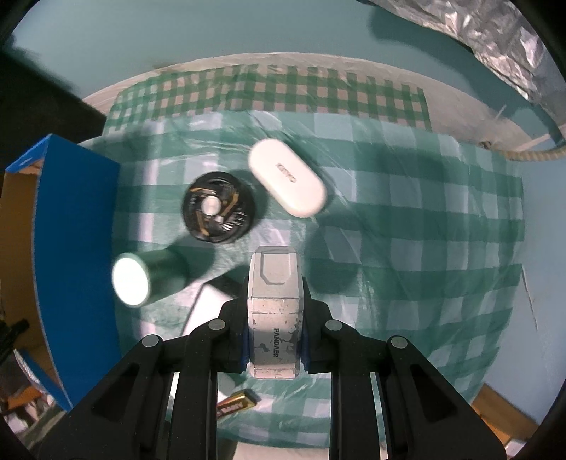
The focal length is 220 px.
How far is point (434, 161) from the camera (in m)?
0.17
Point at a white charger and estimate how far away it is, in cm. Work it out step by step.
Position in the image: (297, 189)
Endpoints: (270, 193), (303, 161)
Size in the image = sqrt((303 - 270)^2 + (193 - 161)^2) = 46 px
True size ≈ 3.5 cm
Distance from the camera = focal length * true size / size in the image = 220 * 3.5 / 46 = 16.7 cm
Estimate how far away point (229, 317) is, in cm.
8.4
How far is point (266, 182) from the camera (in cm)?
16.7
